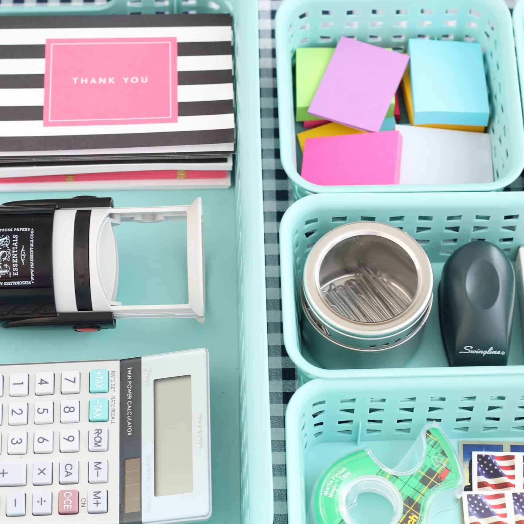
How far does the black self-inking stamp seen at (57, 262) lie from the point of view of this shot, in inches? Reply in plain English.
In this image, the depth of the black self-inking stamp seen at (57, 262) is roughly 21.2 in.

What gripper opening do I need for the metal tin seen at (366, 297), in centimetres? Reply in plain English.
The span of the metal tin seen at (366, 297) from edge to edge is 6.7 cm.

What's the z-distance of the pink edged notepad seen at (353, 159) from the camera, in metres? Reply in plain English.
The z-distance from the camera to the pink edged notepad seen at (353, 159) is 0.591 m.

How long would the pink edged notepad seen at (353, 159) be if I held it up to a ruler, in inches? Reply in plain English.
The physical length of the pink edged notepad seen at (353, 159) comes to roughly 1.9 in.

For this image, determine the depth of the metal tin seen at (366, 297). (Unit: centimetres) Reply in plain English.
From the viewpoint of this photo, the metal tin seen at (366, 297) is 55.6 cm away.

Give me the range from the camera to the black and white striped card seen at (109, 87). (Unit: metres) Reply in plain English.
From the viewpoint of this photo, the black and white striped card seen at (109, 87) is 0.599 m away.

